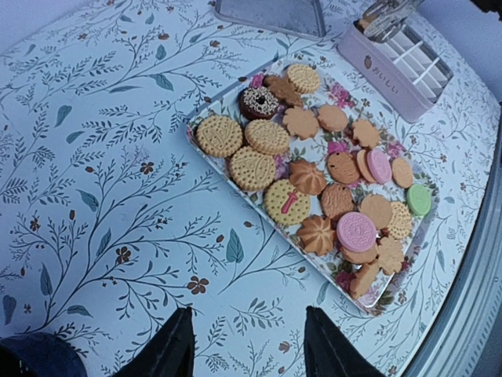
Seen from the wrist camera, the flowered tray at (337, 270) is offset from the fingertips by 0.09 m right.
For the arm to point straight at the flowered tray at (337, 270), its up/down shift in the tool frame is 0.11 m down.
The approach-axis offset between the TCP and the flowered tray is 0.13 m.
